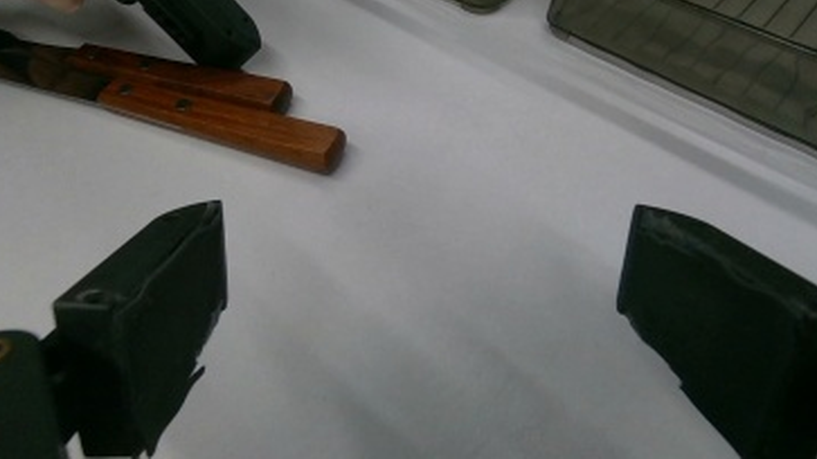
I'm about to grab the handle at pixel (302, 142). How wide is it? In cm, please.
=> About 1.4 cm.
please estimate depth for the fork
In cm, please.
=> Its depth is about 17.8 cm.
